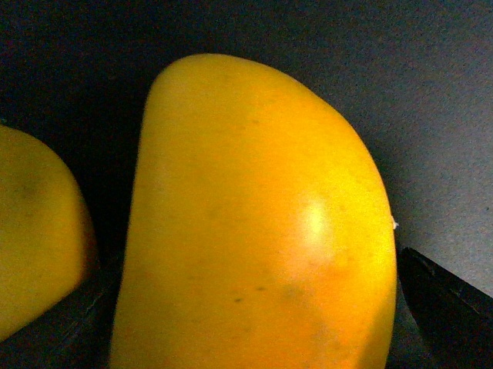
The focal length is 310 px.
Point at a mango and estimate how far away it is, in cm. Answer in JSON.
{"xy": [254, 223], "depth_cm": 5.9}
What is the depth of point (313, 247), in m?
0.060
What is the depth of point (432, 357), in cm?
8.3
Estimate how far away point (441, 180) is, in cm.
9.6
